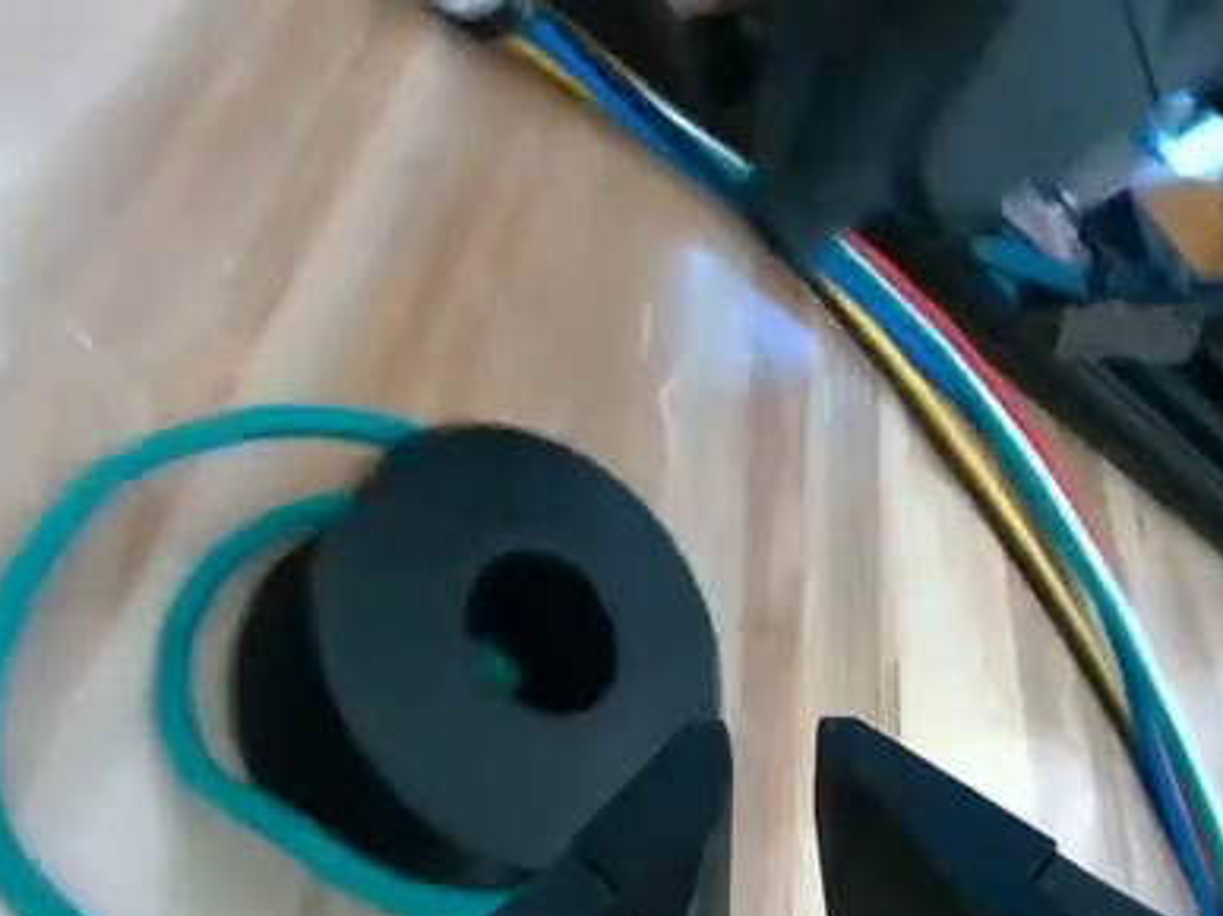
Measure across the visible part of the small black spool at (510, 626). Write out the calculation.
Physical span ≈ 6.8 cm
Edges: (317, 819), (637, 500)
Span in the image = √((637 − 317)² + (819 − 500)²) = 452 px
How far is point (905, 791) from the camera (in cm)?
8.1
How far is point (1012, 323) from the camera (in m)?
0.37
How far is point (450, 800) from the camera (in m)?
0.12
